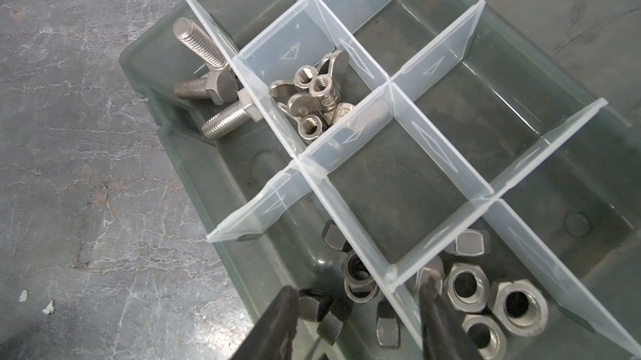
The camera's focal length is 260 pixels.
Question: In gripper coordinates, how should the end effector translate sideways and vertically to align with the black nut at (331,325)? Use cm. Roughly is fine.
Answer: 1 cm to the left / 5 cm down

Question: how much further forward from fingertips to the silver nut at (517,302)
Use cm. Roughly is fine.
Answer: ~3 cm

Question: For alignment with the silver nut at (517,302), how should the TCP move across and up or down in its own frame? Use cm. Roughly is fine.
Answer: 9 cm to the right / 4 cm down

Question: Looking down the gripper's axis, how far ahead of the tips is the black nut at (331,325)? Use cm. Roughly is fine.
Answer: ~3 cm

